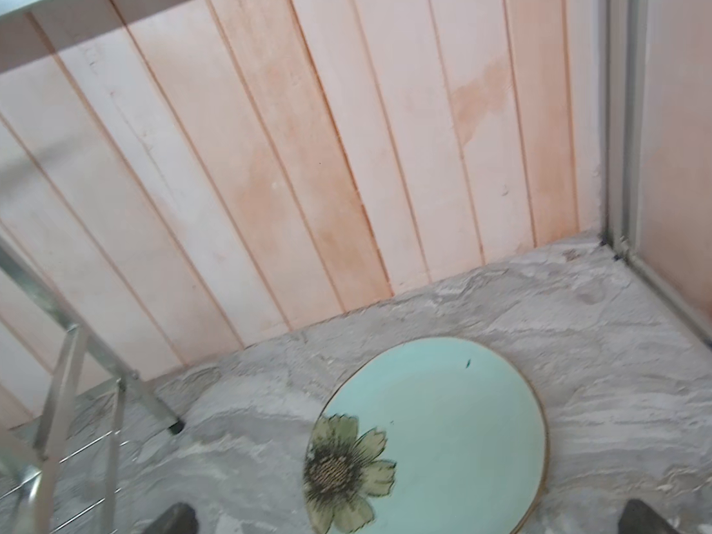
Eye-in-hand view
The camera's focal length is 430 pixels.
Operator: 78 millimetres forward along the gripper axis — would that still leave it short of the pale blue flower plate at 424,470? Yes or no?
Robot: Yes.
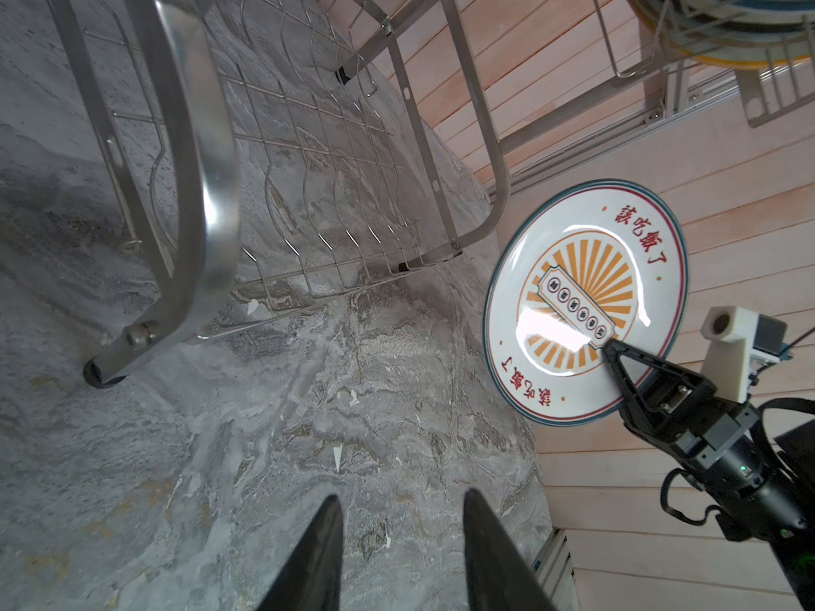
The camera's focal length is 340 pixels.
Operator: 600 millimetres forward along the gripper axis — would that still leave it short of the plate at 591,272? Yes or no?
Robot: No.
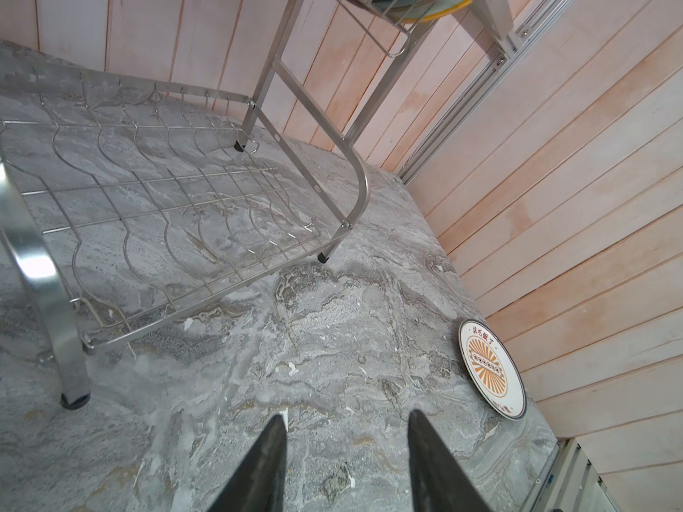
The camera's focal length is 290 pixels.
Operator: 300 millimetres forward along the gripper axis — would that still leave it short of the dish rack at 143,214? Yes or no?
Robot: No.
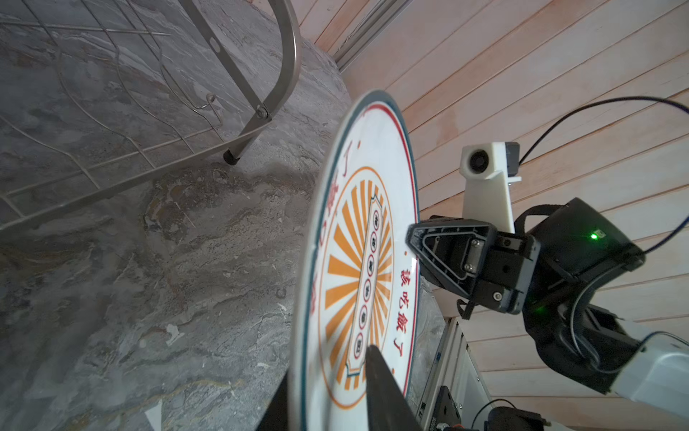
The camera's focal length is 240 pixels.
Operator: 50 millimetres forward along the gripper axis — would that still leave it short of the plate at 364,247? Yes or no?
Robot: No.
